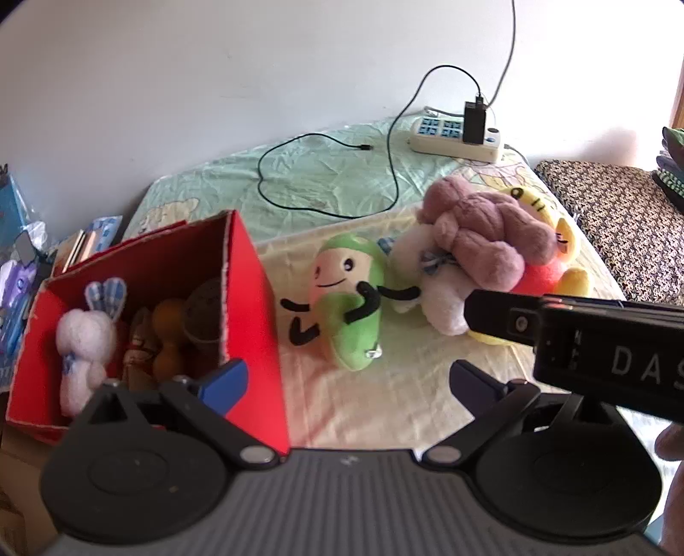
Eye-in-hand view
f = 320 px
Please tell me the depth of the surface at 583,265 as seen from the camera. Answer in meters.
0.330
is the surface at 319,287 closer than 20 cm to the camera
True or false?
False
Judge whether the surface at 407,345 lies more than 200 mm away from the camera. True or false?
True
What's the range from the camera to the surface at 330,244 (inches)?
11.9
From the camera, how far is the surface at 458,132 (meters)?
0.489
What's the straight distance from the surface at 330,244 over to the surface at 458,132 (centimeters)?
35.8
